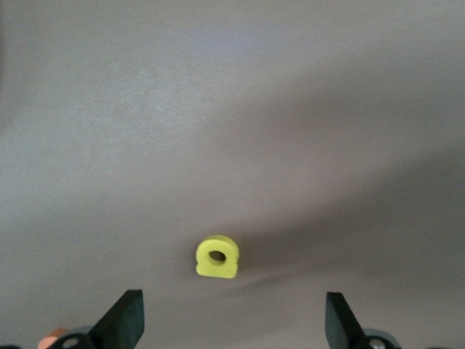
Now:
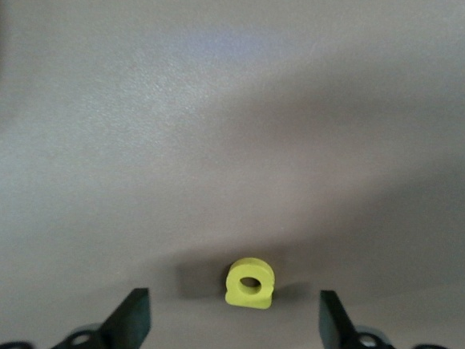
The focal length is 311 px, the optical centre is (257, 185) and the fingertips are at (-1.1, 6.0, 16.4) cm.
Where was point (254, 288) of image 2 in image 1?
[221, 261]
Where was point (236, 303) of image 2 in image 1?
[206, 274]
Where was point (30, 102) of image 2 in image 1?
[27, 107]
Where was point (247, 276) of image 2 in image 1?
[214, 250]
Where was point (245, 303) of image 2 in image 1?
[214, 274]
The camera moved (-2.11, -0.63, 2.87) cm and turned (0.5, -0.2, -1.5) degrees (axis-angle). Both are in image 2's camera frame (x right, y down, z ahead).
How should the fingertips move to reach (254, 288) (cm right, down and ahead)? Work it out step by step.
Match in image 1: (221, 261)
Lens distortion: small
Without the rotation = (221, 261) rotated by (-0.5, 0.2, 1.5) degrees = (220, 263)
Disparity in x = 220 - 254 = -34 px
Pixels from centre = 220 - 257 = -37 px
Depth = (focal length * move right - pixels from centre * move ahead) / disparity = (311 * (-2.11) - (-37) * 2.87) / (-34) = (-656.21 - (-106.19)) / (-34) = -550.02 / (-34) = 16.2 cm
Right of the camera = (x - centre x) * depth / focal length = (254 - 257) * 16.2 / 311 = -0.2 cm
Down from the camera = (y - centre y) * depth / focal length = (288 - 185) * 16.2 / 311 = 5.4 cm
Offset = (right, down, depth) - fingertips = (-0.2, 5.4, 16.2) - (-1.1, 6.0, 16.4) = (0.9, -0.6, -0.2) cm
Between the fingers? yes
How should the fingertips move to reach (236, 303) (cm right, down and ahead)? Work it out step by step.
Match in image 1: (206, 274)
Lens distortion: small
Without the rotation = (206, 274) rotated by (-0.5, 0.2, 1.5) degrees = (205, 276)
Disparity in x = 205 - 236 = -31 px
Pixels from centre = 205 - 257 = -52 px
Depth = (focal length * move right - pixels from centre * move ahead) / disparity = (311 * (-2.11) - (-52) * 2.87) / (-31) = (-656.21 - (-149.24)) / (-31) = -506.97 / (-31) = 16.4 cm
Right of the camera = (x - centre x) * depth / focal length = (236 - 257) * 16.4 / 311 = -1.1 cm
Down from the camera = (y - centre y) * depth / focal length = (303 - 185) * 16.4 / 311 = 6.2 cm
Offset = (right, down, depth) - fingertips = (-1.1, 6.2, 16.4) - (-1.1, 6.0, 16.4) = (0.0, 0.2, 0.0) cm
Between the fingers? yes
